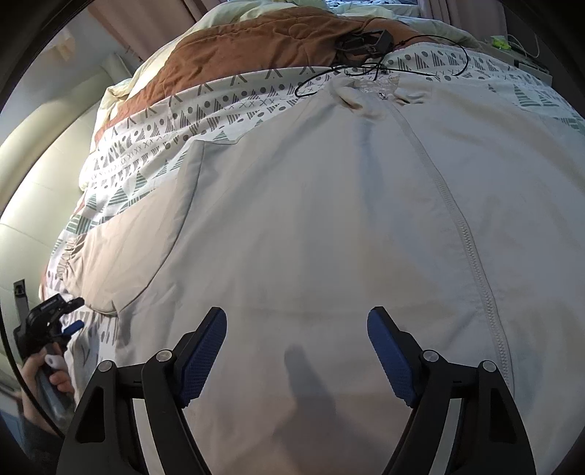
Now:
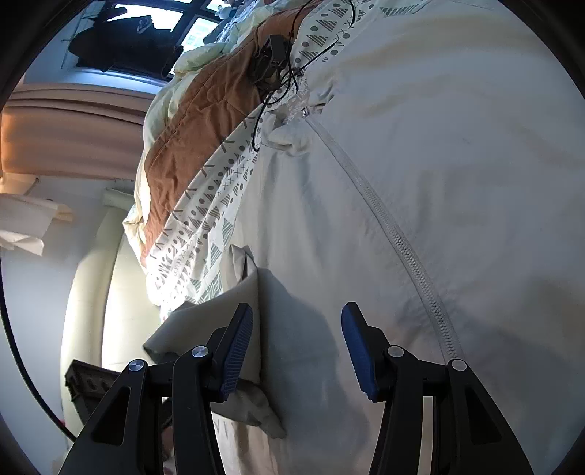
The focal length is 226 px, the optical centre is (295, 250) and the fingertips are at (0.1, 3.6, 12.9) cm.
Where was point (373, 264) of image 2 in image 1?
[435, 238]
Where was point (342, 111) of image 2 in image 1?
[424, 117]
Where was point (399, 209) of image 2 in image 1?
[465, 208]
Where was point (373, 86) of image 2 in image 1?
[463, 122]
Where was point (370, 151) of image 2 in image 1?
[448, 157]
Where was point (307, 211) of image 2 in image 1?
[363, 161]
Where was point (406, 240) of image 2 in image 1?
[471, 233]
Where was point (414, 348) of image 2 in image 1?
[466, 332]
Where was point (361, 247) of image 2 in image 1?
[422, 219]
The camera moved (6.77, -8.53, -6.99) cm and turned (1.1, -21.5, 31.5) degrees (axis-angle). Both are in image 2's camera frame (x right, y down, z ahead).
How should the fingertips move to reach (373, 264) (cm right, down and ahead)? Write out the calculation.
Same point in image 1: (435, 238)
Lens distortion: too large to triangulate
Estimated depth ≈ 17.2 cm
Right of the camera ≈ 6.2 cm
Down from the camera ≈ 1.1 cm
Offset = (right, down, depth) - fingertips = (6.2, 1.1, 17.2) - (0.1, 3.6, 12.9) = (6.1, -2.5, 4.3) cm
Would closing now pinch that exact spot? no
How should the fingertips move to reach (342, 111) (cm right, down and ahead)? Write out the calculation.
Same point in image 1: (424, 117)
Lens distortion: too large to triangulate
Estimated depth ≈ 23.9 cm
Right of the camera ≈ 5.8 cm
Down from the camera ≈ -17.4 cm
Offset = (right, down, depth) - fingertips = (5.8, -17.4, 23.9) - (0.1, 3.6, 12.9) = (5.7, -21.0, 11.0) cm
Would closing now pinch that exact spot? no
